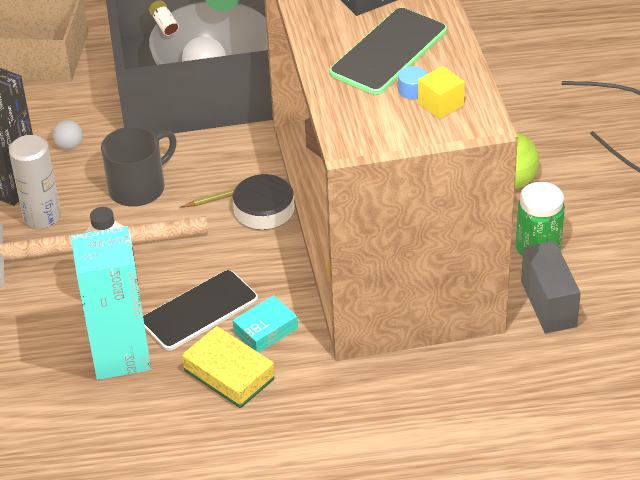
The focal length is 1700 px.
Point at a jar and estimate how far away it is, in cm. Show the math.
Location: (539, 215)
Opposite edges: (538, 243), (542, 182)
Size in the image = √((542 - 538)² + (243 - 182)²) = 61 px
True size ≈ 8.1 cm
Depth = focal length · true size / size in the image = 1700 · 8.1 / 61 = 225.7 cm
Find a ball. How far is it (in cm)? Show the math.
Location: (67, 134)
Opposite edges: (53, 134), (81, 134)
Size in the image = 81 - 53 = 28 px
True size ≈ 4.0 cm
Depth = focal length · true size / size in the image = 1700 · 4.0 / 28 = 242.9 cm
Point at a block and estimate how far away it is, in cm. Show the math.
Location: (550, 287)
Opposite edges: (531, 245), (569, 328)
Size in the image = √((569 - 531)² + (328 - 245)²) = 91 px
True size ≈ 11.8 cm
Depth = focal length · true size / size in the image = 1700 · 11.8 / 91 = 220.4 cm
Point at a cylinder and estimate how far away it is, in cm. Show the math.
Location: (410, 81)
Opposite edges: (404, 96), (415, 66)
Size in the image = √((415 - 404)² + (96 - 66)²) = 32 px
True size ≈ 3.9 cm
Depth = focal length · true size / size in the image = 1700 · 3.9 / 32 = 207.2 cm
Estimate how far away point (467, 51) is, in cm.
210.2
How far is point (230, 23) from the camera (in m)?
2.63
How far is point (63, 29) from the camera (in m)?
2.70
